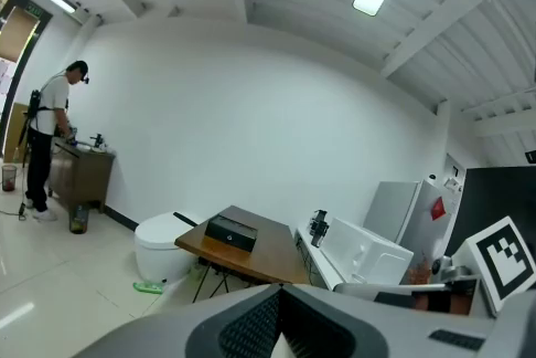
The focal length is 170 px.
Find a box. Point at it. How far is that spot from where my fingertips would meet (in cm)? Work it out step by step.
Where the fingertips would meet: pixel (288, 278), depth ≈ 11.0 cm
Box: pixel (228, 233), depth ≈ 73.3 cm
Forward = object depth − fingertip depth = 73.3 − 11.0 = 62.3 cm
Right of the fingertips ≈ -22.9 cm
Down from the fingertips ≈ 9.4 cm
Total distance = √(forward² + right² + down²) = √(62.3² + (-22.9)² + 9.4²) = 67.0 cm
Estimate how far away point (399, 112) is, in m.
1.48
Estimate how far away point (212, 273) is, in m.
1.53
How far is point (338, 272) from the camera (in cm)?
81.5
